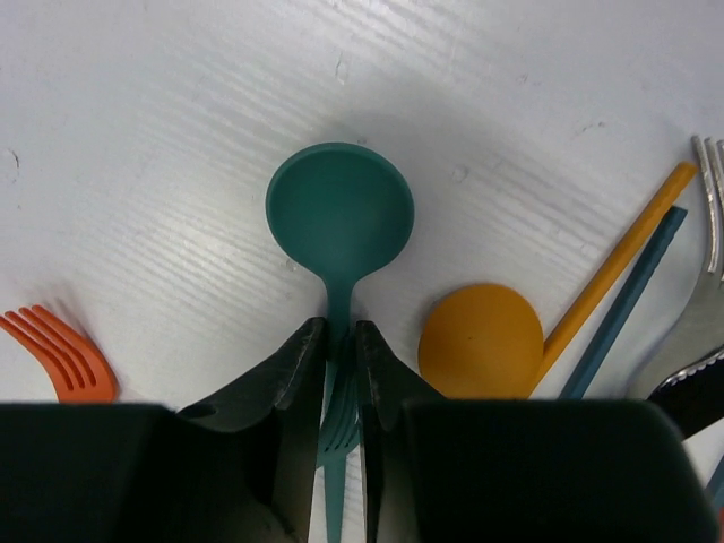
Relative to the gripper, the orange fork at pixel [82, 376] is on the left.
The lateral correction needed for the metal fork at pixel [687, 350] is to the right.
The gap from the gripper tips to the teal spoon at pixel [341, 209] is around 4 cm.
